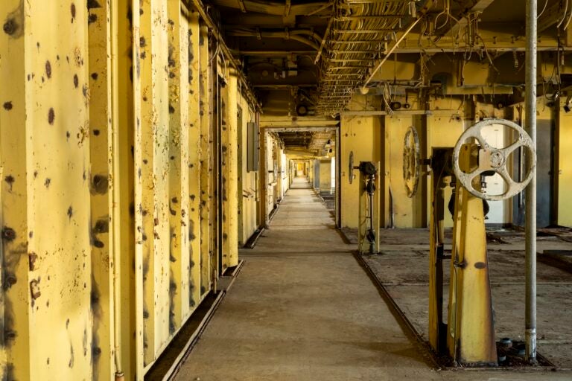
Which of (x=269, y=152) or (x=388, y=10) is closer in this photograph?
(x=388, y=10)

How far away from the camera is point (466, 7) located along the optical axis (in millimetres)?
4371

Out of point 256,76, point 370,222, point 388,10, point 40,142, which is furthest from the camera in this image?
point 256,76

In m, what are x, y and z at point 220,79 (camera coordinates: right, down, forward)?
(-0.78, -1.30, 5.04)

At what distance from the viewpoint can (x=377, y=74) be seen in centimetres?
725

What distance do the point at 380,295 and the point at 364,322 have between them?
0.82 meters

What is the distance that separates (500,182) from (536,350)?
7.62 metres

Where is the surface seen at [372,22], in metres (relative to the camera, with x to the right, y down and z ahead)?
(0.76, -1.48, 3.77)

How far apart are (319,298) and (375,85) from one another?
4.75 m

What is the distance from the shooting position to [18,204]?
147 cm

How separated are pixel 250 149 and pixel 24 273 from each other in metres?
5.98

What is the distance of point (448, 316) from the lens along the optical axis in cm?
278

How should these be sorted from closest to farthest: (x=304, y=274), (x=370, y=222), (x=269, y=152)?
1. (x=304, y=274)
2. (x=370, y=222)
3. (x=269, y=152)

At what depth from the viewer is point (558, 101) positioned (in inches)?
339

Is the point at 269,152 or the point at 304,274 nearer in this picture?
the point at 304,274

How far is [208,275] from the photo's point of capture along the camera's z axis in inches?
165

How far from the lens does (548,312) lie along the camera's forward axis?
3.66 m

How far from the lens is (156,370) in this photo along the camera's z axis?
2660 millimetres

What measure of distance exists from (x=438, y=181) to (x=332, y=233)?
5909 mm

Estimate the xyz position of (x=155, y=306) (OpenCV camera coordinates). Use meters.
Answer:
(-0.81, 0.72, 2.65)

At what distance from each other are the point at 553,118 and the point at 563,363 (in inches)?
320

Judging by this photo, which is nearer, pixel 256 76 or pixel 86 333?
pixel 86 333

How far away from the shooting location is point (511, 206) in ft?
31.1
